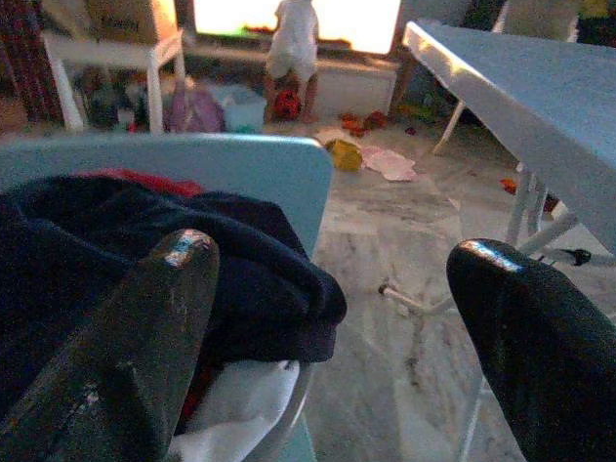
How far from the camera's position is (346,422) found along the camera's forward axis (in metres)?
0.88

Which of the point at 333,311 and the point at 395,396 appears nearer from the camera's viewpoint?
the point at 333,311

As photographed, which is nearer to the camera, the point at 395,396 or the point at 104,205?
the point at 104,205

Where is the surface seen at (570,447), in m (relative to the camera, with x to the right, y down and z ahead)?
(0.041, 0.034, 0.061)

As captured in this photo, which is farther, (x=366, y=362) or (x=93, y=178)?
(x=366, y=362)

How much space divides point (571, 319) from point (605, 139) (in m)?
0.31

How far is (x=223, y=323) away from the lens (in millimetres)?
267

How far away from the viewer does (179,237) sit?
91 millimetres

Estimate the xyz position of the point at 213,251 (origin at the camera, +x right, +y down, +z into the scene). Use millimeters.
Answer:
(-24, 5, 100)

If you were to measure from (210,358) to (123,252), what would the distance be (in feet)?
0.31

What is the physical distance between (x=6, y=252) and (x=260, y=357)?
15.8cm

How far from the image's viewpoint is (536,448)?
0.07 meters

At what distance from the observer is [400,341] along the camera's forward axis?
1.06 meters

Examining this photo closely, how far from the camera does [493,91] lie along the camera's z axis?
16.59 inches

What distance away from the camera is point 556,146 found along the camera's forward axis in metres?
0.32

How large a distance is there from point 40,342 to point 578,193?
1.168 feet

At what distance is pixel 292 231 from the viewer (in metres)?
0.36

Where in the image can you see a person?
(291, 41)
